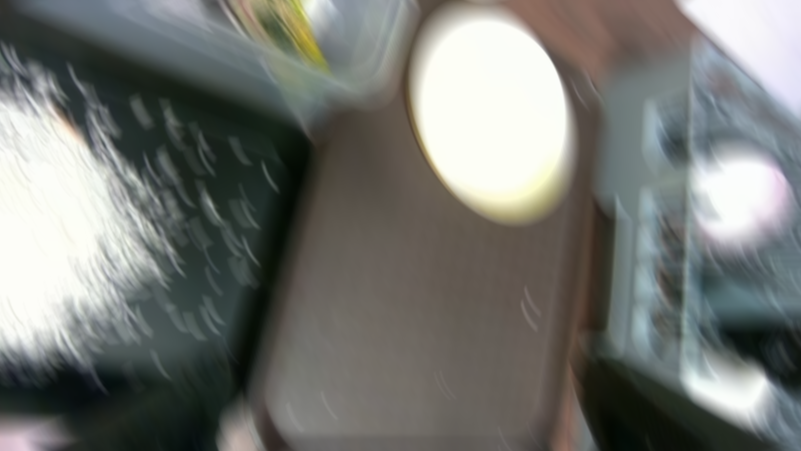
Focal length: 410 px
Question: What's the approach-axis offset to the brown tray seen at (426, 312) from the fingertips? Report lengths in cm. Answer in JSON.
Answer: {"result_cm": 20.2}

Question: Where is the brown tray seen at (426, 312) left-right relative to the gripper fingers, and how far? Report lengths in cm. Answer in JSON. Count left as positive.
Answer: {"left_cm": -1.8}

